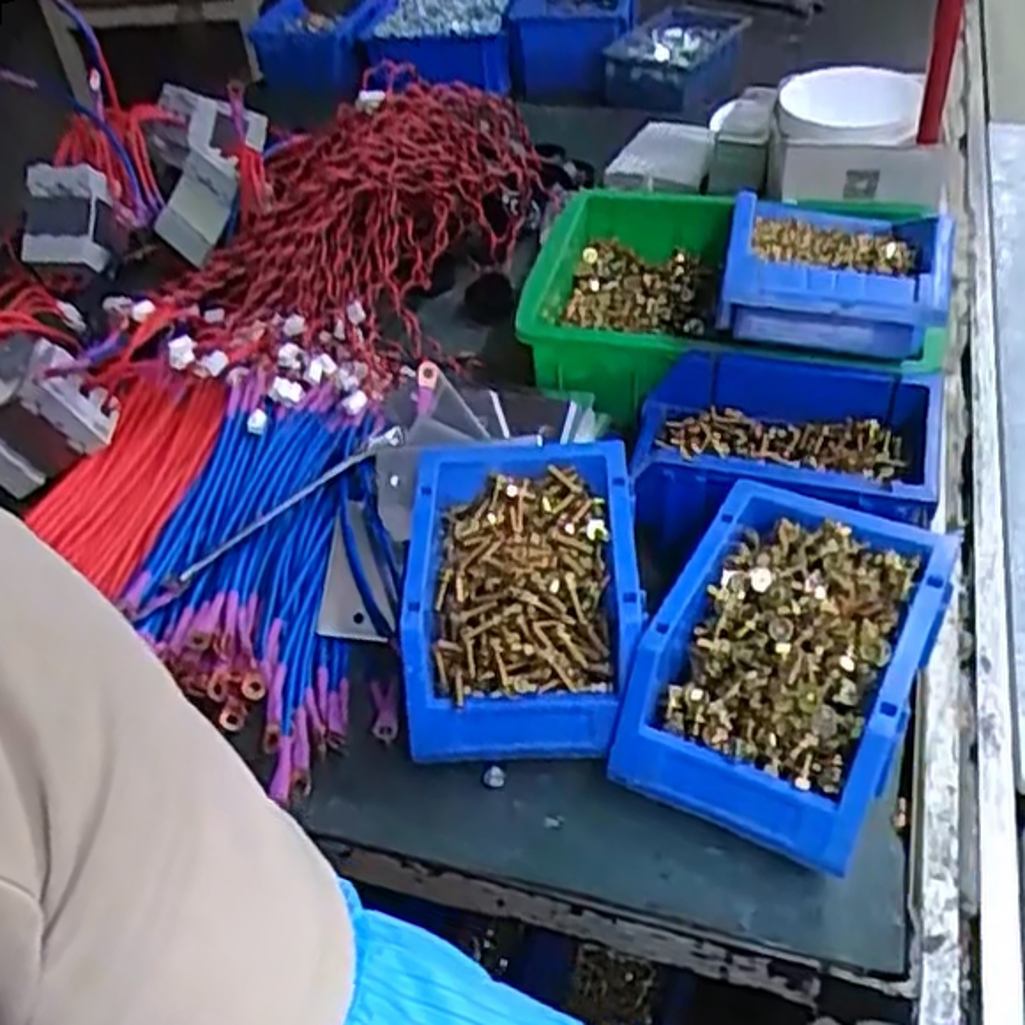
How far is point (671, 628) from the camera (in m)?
0.44
